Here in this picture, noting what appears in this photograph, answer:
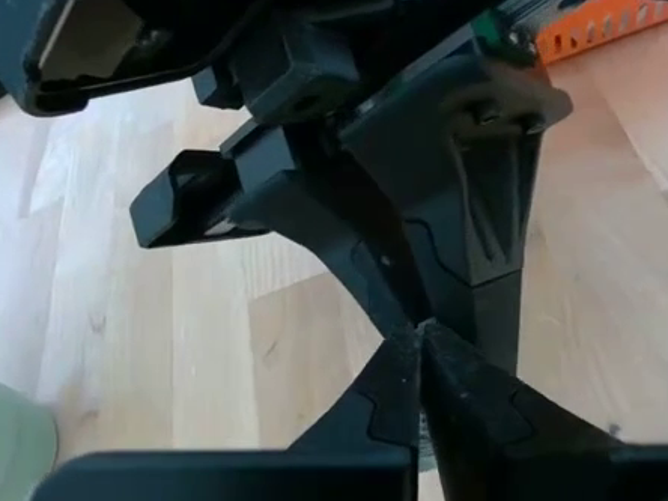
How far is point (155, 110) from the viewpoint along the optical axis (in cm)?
34.7

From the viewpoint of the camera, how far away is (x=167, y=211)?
14.4 cm

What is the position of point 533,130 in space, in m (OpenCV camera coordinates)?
(0.050, -0.030, 0.118)

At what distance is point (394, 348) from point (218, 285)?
0.182m

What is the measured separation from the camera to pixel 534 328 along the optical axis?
0.591 feet

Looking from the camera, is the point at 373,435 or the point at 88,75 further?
the point at 88,75

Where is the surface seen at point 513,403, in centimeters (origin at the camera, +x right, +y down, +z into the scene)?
(2.5, 2.2, 6.7)

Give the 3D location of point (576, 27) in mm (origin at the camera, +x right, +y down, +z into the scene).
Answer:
(105, -97, 203)

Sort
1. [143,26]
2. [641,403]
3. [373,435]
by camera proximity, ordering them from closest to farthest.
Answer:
[373,435] < [143,26] < [641,403]

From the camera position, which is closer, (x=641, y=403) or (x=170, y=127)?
(x=641, y=403)

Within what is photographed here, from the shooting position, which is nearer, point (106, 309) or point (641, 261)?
point (641, 261)

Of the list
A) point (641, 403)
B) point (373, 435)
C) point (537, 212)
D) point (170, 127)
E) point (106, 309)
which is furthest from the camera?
point (170, 127)

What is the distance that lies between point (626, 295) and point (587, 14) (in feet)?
0.392

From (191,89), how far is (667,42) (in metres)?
0.280

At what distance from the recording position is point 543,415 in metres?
0.063

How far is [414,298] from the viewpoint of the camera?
0.119 m

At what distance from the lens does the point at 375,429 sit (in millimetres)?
61

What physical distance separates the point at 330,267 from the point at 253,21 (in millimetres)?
59

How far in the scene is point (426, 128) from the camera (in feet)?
0.300

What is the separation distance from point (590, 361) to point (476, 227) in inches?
3.81

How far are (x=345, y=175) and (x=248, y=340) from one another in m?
0.133

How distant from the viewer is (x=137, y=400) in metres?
0.250

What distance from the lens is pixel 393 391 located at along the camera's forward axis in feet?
0.236
